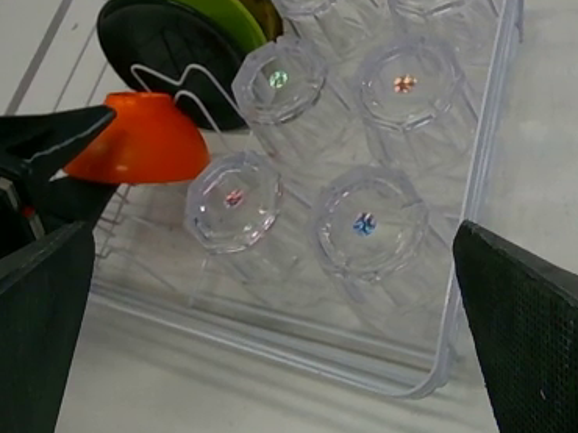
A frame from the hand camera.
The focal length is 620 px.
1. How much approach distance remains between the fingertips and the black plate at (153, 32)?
About 29 centimetres
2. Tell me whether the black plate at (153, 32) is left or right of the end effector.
Left
